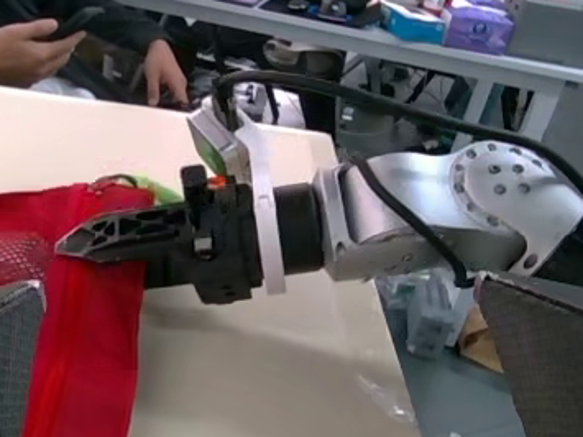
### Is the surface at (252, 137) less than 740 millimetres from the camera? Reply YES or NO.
YES

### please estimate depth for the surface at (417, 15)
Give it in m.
1.326 metres

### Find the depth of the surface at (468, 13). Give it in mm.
1313 millimetres

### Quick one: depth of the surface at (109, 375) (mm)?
290 millimetres

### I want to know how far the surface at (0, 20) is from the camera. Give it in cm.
104.7 centimetres

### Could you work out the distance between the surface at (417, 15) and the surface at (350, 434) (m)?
1.152 metres

